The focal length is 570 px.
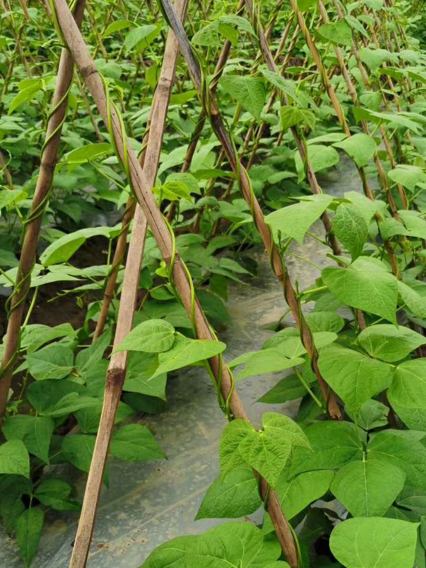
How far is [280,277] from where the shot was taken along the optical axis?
116 centimetres

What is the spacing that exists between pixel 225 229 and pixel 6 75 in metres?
1.99

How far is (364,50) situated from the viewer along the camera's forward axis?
229 cm

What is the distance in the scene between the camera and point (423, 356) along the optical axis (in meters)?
2.10

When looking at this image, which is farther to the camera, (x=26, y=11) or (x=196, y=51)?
(x=26, y=11)

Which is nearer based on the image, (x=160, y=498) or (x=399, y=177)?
(x=160, y=498)

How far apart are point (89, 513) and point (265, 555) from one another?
282 millimetres

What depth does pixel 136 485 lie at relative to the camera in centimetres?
161

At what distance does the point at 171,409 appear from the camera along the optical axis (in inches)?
75.3

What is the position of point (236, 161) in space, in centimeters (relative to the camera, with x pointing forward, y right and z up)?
(113, 5, 23)

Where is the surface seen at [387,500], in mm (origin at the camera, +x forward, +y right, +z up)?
(972, 312, -387)

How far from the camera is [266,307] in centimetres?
246

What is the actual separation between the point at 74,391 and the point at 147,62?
440 centimetres

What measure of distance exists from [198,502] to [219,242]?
3.49 feet

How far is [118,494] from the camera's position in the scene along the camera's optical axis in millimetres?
1583

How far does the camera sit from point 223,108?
3.91m

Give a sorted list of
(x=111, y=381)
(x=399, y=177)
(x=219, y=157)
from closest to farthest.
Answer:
1. (x=111, y=381)
2. (x=399, y=177)
3. (x=219, y=157)

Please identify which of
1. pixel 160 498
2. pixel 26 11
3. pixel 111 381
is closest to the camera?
pixel 111 381

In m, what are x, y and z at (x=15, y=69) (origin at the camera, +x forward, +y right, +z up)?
(4.19, -1.34, 1.46)

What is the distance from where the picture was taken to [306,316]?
5.08 ft

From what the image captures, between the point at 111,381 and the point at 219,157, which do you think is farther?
the point at 219,157

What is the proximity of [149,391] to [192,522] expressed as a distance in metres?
0.36

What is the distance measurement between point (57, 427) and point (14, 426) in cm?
37
